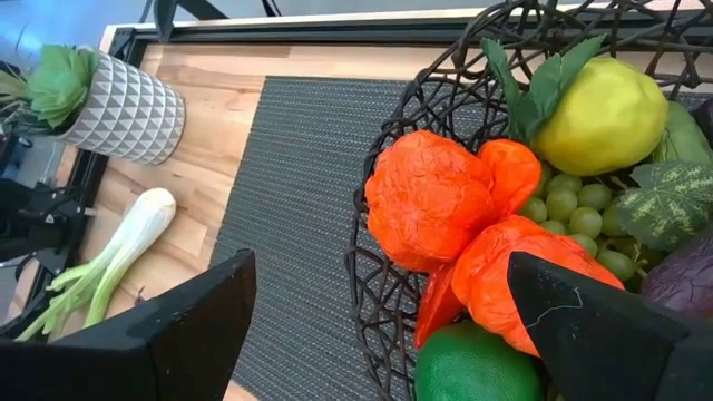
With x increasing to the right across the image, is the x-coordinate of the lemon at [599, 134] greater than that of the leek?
yes

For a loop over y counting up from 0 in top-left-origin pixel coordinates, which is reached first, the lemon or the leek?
the lemon

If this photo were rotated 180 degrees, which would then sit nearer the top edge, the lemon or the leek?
the leek

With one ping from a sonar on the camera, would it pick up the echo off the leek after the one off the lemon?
yes

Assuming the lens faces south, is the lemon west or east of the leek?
west

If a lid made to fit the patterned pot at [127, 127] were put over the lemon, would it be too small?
no

